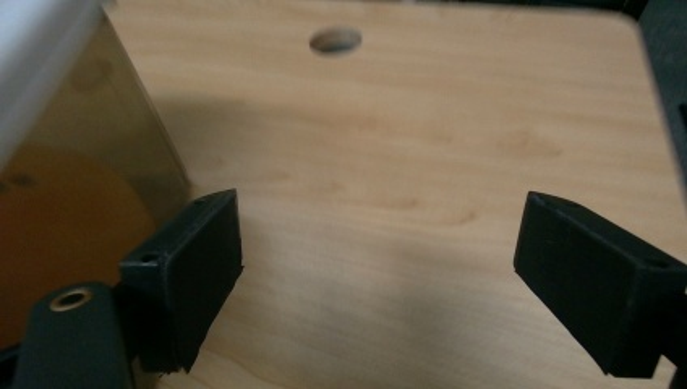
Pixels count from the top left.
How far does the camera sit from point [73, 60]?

13.6 centimeters

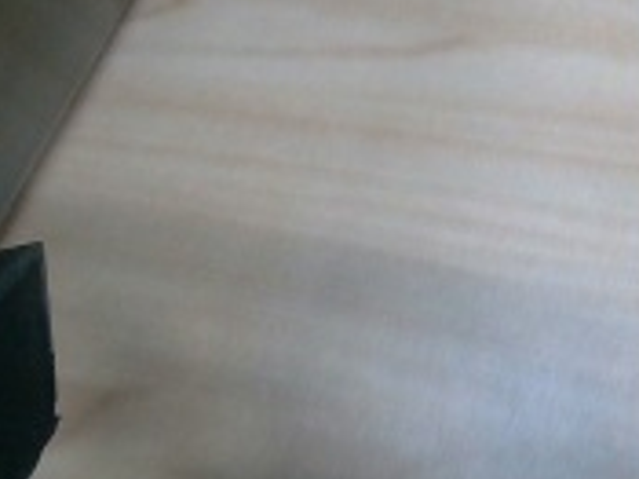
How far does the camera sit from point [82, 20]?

17.8 centimeters

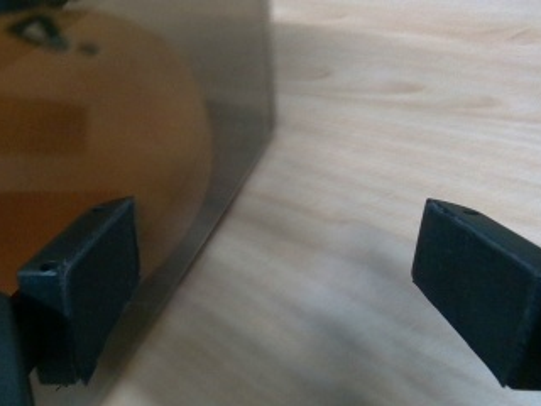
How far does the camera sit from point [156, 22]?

10.5 centimeters

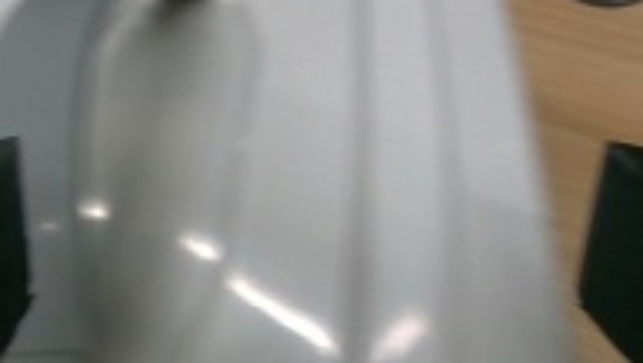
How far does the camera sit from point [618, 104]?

34.1 centimeters

